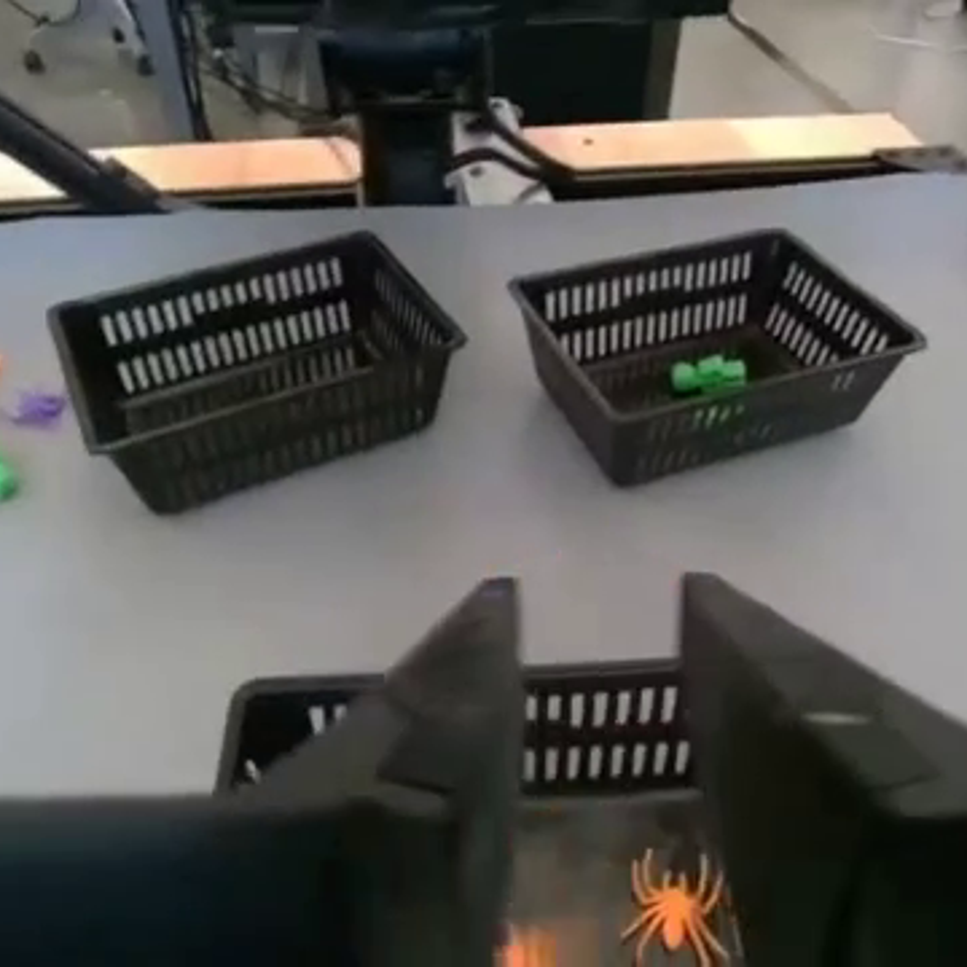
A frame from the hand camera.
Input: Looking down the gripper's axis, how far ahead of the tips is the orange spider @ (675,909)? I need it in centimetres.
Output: 9.2
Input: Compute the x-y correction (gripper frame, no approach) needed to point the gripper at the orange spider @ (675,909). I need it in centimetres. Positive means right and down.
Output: (3.6, 14.4)
